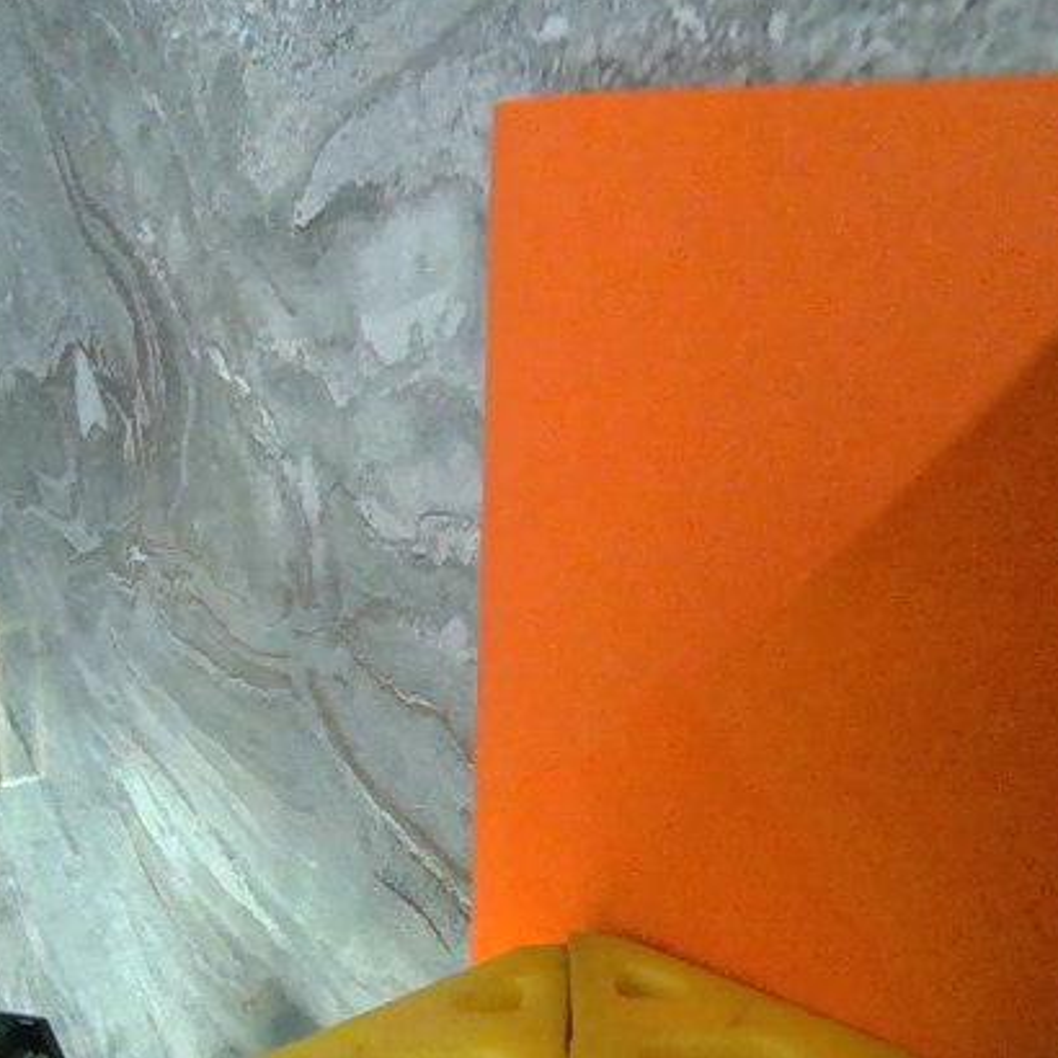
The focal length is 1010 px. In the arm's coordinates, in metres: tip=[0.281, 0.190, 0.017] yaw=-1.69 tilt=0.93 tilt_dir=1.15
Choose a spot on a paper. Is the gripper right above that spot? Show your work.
Paper: at (870, 504)
Where the gripper would land: (615, 970)
Gap right in the picture ≈ 0.028 m
Gap up in the picture ≈ 0.047 m
Picture right, in the arm's axes = (cos(yaw), sin(yaw)) = (cos(-1.69), sin(-1.69)) = (-0.119, -0.993)
Picture up, in the arm's axes = (-sin(yaw), cos(yaw)) = (0.993, -0.119)
Move = gap right × picture right + gap up × picture up = 0.028 × (-0.119, -0.993) + 0.047 × (0.993, -0.119) = (0.043, -0.033) m
New position = tip + move = (0.281, 0.190) + (0.043, -0.033) = (0.324, 0.157) m
Distance to move = √(0.043² + (-0.033)²) = 0.054 m
Lined up (within 0.02 m)? 0.054 ≥ 0.02, so no
